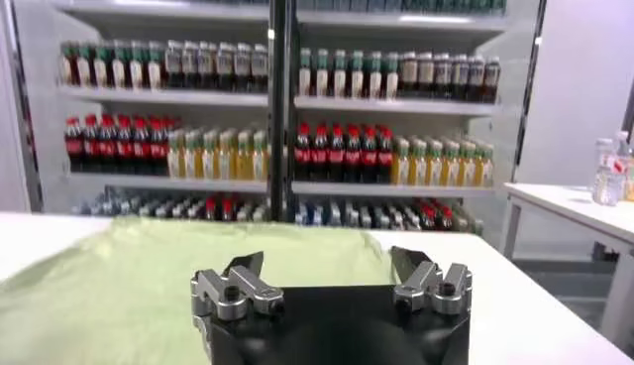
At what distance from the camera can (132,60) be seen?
1080 millimetres

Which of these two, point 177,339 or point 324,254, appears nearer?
point 177,339

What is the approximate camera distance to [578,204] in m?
0.861

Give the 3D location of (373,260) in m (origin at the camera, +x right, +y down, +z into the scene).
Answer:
(0.071, 0.099, 0.440)

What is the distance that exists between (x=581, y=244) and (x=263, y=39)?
2312 millimetres

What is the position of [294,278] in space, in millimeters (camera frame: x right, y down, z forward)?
(-31, 109, 392)

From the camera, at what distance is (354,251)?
457 millimetres

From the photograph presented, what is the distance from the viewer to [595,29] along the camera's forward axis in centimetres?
179.7

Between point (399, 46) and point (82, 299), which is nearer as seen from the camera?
point (82, 299)

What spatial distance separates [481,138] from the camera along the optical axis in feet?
4.555

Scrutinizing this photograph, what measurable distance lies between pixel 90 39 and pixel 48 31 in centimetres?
15.9

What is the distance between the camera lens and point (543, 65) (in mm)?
1845

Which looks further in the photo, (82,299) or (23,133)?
(23,133)

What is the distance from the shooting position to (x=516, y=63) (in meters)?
1.276

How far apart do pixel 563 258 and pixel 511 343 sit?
7.534 feet

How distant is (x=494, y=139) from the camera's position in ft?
4.477

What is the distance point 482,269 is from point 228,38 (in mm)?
1223

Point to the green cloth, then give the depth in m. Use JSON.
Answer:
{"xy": [119, 287], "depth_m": 0.348}
